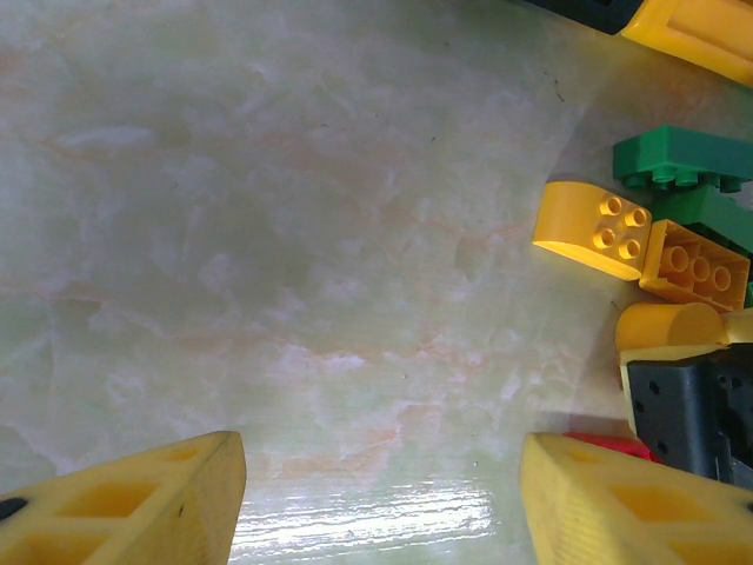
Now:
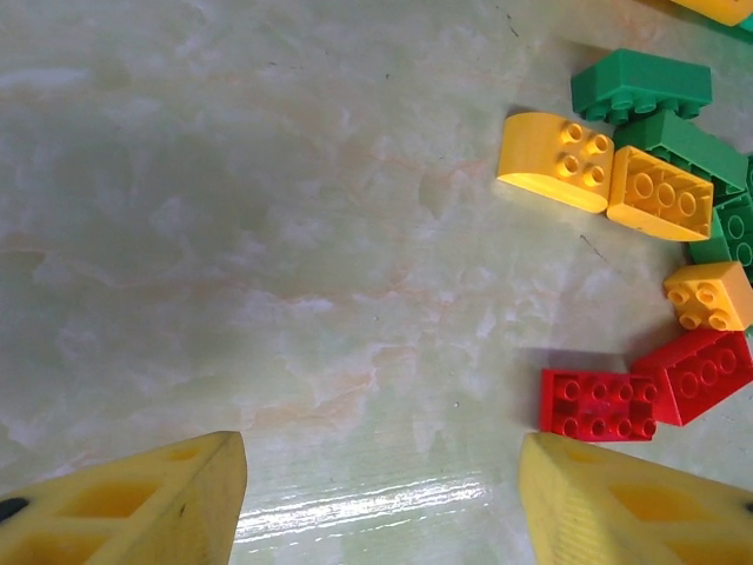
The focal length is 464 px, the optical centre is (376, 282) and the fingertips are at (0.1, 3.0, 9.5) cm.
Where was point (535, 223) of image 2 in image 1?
[567, 288]
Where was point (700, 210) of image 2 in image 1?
[735, 285]
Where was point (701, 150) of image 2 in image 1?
[740, 227]
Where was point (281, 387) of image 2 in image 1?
[309, 439]
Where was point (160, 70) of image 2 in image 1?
[219, 129]
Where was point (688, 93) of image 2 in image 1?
[731, 170]
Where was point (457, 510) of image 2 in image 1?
out of view
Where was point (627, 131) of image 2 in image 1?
[666, 202]
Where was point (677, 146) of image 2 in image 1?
[715, 223]
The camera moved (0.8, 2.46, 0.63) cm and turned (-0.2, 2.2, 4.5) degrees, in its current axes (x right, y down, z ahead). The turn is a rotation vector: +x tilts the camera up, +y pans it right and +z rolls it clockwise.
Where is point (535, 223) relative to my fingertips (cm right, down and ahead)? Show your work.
Match in image 1: (567, 288)
Lens distortion: small
With the camera's turn undone = (567, 288) rotated by (0.2, -2.2, -4.5) degrees = (546, 272)
Shift in y = 272 − 223 = 49 px
Pixels from centre = 272 − 282 = -10 px
Depth = (focal length × move down − pixels from centre × move ahead) / shift = (464 × 2.46 − (-10) × 0.63) / 49 = (1141.44 − (-6.3)) / 49 = 1147.74 / 49 = 23.4 cm
Right of the camera = (x − centre x) × depth / focal length = (535 − 376) × 23.4 / 464 = 8.0 cm
Down from the camera = (y − centre y) × depth / focal length = (223 − 282) × 23.4 / 464 = -3.0 cm
From the fingertips = (right, down, depth) − fingertips = (8.0, -3.0, 23.4) − (0.1, 3.0, 9.5) = (7.9, -6.0, 13.9) cm
Is that point where the fingertips would close? no
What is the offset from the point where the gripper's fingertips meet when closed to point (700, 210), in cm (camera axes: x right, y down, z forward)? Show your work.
Match in image 1: (735, 285)
Lens distortion: small
With the camera's turn undone = (735, 285) rotated by (0.2, -2.2, -4.5) degrees = (706, 257)
Shift in y = 257 − 210 = 47 px
Pixels from centre = 257 − 282 = -25 px
Depth = (focal length × move down − pixels from centre × move ahead) / shift = (464 × 2.46 − (-25) × 0.63) / 47 = (1141.44 − (-15.75)) / 47 = 1157.19 / 47 = 24.6 cm
Right of the camera ≈ 17.4 cm
Down from the camera ≈ -3.9 cm
From the fingertips = (right, down, depth) − fingertips = (17.4, -3.9, 24.6) − (0.1, 3.0, 9.5) = (17.3, -6.9, 15.1) cm
Is that point where the fingertips would close? no
